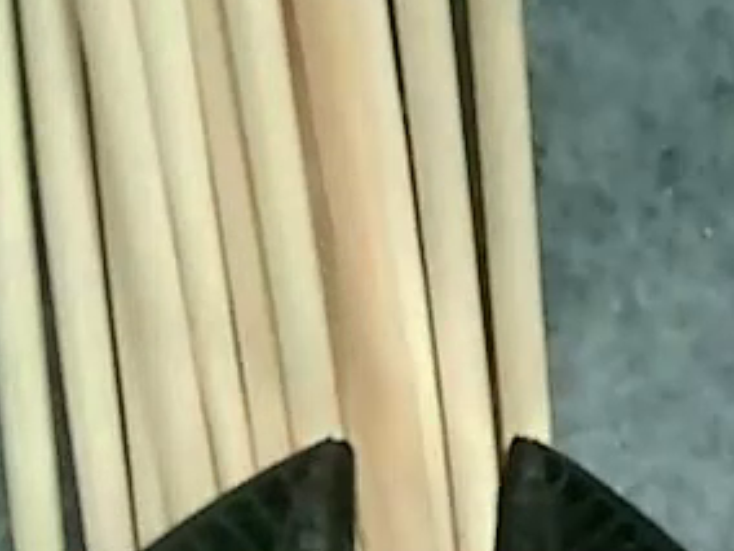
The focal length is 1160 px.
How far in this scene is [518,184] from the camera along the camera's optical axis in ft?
0.405

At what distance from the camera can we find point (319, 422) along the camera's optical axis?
5.11 inches

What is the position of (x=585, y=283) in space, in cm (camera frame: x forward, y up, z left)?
(13.0, -0.1, -2.5)

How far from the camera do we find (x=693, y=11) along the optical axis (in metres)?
0.122

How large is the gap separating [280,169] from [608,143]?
0.117 ft

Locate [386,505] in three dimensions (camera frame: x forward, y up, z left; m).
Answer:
(0.133, -0.026, -0.002)

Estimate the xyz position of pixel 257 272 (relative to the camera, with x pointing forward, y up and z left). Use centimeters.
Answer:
(12.6, 0.0, 1.2)

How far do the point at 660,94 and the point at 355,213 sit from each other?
0.035 m

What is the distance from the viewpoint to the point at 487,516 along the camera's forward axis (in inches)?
5.26

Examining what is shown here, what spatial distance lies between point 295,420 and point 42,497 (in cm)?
3.1

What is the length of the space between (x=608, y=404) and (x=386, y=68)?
4.7 centimetres

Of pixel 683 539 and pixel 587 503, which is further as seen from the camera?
pixel 683 539

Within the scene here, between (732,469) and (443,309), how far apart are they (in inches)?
1.59

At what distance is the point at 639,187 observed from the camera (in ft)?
0.417

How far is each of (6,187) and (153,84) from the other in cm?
2.1

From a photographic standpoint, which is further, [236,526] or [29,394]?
[29,394]

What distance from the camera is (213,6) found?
0.390ft

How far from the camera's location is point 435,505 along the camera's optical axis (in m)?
0.132

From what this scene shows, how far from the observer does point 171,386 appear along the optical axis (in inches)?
5.07

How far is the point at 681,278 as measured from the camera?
129 millimetres
